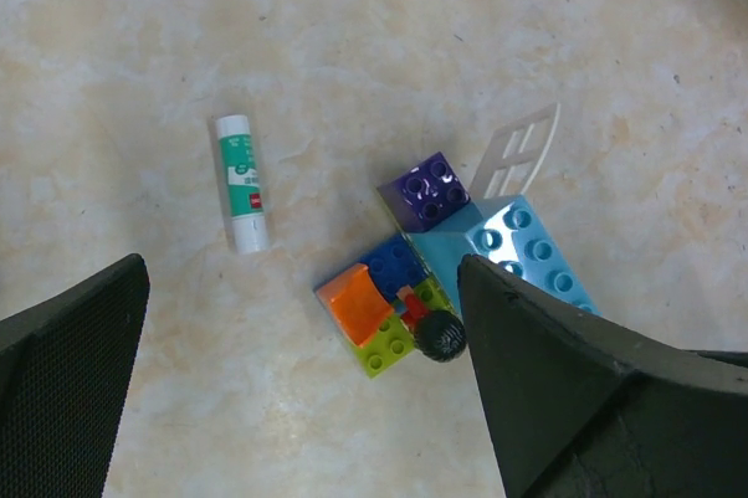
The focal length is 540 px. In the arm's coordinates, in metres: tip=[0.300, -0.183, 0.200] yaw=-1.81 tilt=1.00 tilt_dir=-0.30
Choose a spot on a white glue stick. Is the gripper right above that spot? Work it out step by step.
White glue stick: pixel (234, 126)
Where the gripper would land: (273, 268)
Error right in the image ≈ -0.025 m
Error up in the image ≈ 0.083 m
Image right, in the arm's axes = (cos(yaw), sin(yaw)) = (cos(-1.81), sin(-1.81)) = (-0.237, -0.972)
Image up, in the arm's axes = (-sin(yaw), cos(yaw)) = (0.972, -0.237)
Move = error right × image right + error up × image up = -0.025 × (-0.237, -0.972) + 0.083 × (0.972, -0.237) = (0.087, 0.005) m
Target = tip + move = (0.300, -0.183) + (0.087, 0.005) = (0.387, -0.178) m
Length of the move = √(0.087² + 0.005²) = 0.087 m
Lined up (within 0.02 m)? 0.087 ≥ 0.02, so no
